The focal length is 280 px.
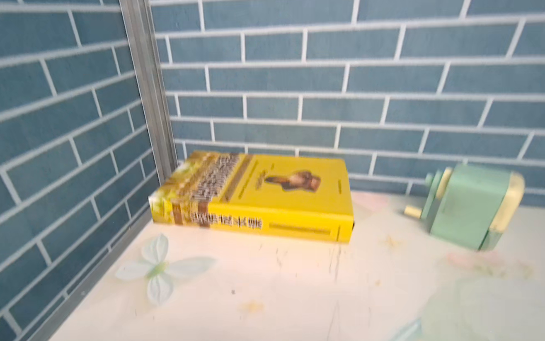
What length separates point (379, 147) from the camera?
1.484 feet

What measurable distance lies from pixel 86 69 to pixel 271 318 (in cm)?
36.7

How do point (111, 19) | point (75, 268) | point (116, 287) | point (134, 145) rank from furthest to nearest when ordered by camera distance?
1. point (134, 145)
2. point (111, 19)
3. point (75, 268)
4. point (116, 287)

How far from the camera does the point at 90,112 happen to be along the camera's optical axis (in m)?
0.364

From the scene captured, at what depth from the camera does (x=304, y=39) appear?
0.403 metres

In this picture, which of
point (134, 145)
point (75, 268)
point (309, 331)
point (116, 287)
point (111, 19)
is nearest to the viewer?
point (309, 331)

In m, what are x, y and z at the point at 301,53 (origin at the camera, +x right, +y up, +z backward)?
(0.036, 0.148, -0.410)

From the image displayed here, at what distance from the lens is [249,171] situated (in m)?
0.427

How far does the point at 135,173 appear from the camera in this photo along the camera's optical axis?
455 millimetres

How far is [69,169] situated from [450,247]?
47.4cm

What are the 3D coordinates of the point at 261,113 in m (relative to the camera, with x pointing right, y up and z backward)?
(-0.020, 0.081, -0.450)

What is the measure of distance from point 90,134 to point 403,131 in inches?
17.54

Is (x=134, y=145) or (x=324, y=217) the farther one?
(x=134, y=145)

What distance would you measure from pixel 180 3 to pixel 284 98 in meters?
0.189

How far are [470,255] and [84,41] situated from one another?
1.737ft

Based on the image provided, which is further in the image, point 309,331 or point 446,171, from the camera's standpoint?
point 446,171

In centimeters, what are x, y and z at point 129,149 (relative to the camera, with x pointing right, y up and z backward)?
(-23.7, 3.1, -44.0)

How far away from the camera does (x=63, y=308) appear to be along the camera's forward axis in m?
0.255

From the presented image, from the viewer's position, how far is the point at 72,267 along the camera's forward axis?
1.083 ft

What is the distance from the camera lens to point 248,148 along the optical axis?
47.9 centimetres

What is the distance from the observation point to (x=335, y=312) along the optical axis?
262 millimetres

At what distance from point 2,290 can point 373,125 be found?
19.62 inches

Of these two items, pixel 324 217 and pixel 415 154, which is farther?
pixel 415 154
